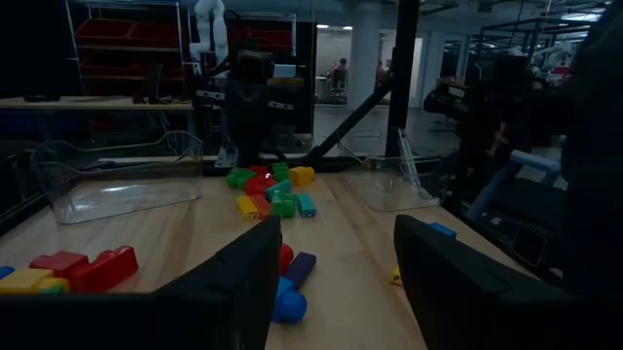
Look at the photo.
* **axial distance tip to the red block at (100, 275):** 19 cm.
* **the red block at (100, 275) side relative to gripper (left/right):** Left.
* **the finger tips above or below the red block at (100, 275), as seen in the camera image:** Above.
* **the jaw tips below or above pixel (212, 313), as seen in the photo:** Above.
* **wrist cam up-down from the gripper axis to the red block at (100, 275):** Down by 17 cm.
